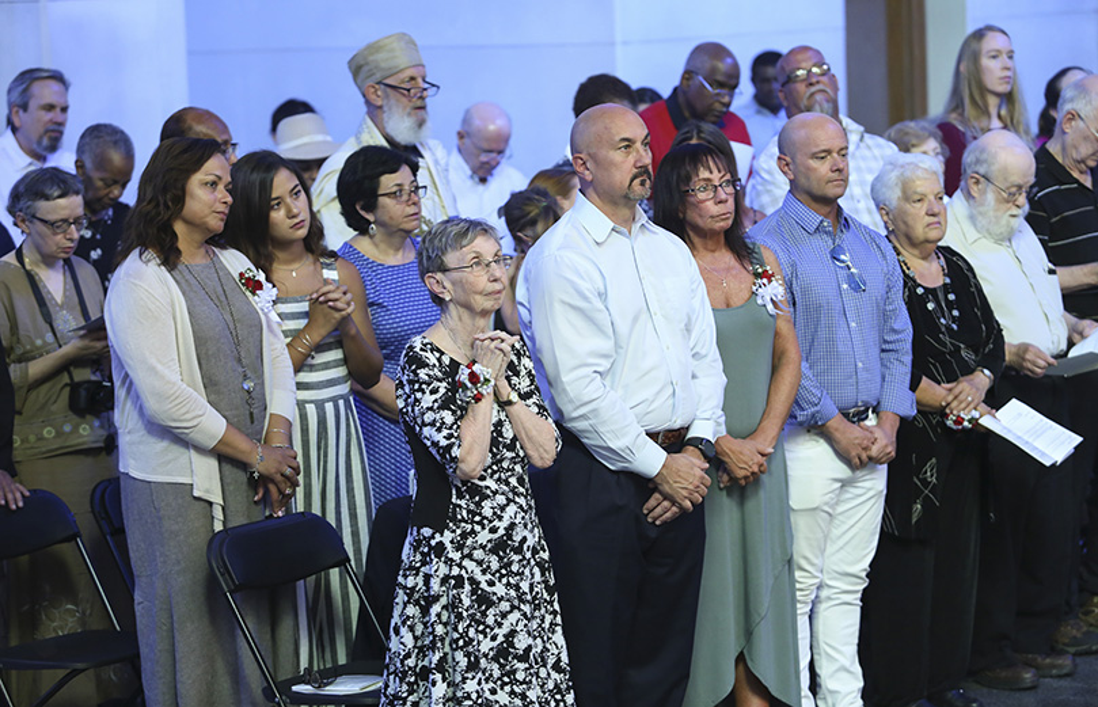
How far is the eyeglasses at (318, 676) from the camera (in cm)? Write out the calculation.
Opposite edges: (304, 676), (336, 675)
True size: about 8.9 cm
Apparent size = sqrt((336 - 304)^2 + (676 - 675)^2) = 32 px
Focal length: about 2730 px
Depth = focal length * true size / apparent size = 2730 * 8.9 / 32 = 759.3 cm
